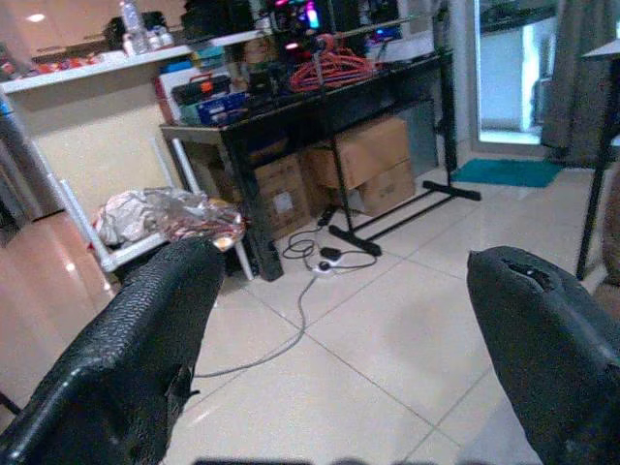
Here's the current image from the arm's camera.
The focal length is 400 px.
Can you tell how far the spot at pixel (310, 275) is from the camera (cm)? 167.4
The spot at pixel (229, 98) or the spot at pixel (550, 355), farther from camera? spot at pixel (229, 98)
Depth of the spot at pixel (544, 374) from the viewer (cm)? 7.0
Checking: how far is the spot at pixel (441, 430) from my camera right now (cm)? 96.5
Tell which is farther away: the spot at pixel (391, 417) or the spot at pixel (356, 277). spot at pixel (356, 277)
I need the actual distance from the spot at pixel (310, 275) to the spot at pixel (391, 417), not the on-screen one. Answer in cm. 74.5
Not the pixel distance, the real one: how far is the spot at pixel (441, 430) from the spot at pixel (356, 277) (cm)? 70.5
